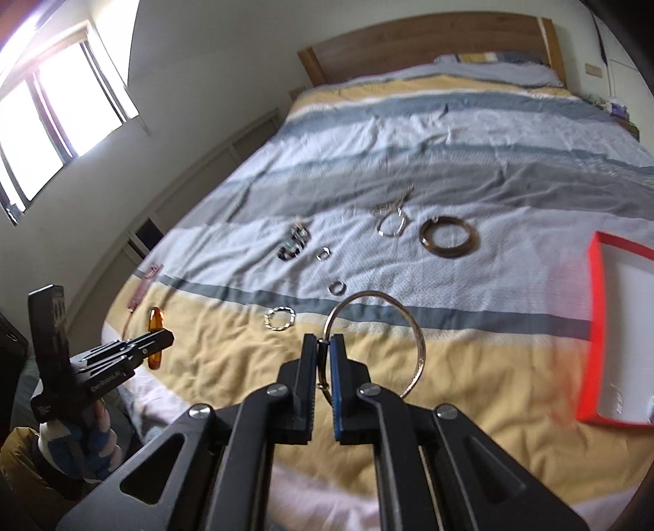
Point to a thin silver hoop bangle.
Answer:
(415, 327)

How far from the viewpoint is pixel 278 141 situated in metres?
1.007

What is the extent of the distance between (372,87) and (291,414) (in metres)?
1.468

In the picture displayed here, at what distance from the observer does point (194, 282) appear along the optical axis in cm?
45.5

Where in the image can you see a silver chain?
(393, 217)

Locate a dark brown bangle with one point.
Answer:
(449, 236)

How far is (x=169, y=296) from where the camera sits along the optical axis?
18.17 inches

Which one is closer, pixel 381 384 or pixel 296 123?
pixel 381 384

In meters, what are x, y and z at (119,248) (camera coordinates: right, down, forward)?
(-1.087, -0.144, 1.010)

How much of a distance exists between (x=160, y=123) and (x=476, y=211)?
1.599 meters

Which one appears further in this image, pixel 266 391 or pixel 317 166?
pixel 317 166

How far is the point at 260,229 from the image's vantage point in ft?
1.590

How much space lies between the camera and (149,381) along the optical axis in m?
0.330

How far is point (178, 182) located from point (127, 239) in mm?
460

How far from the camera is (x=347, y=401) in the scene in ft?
0.240

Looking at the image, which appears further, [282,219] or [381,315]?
[282,219]

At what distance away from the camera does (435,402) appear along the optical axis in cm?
17.6

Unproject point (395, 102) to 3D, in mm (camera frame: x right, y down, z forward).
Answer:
(310, -752, 872)

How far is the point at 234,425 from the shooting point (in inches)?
2.57

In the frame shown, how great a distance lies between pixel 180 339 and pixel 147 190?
1.182m
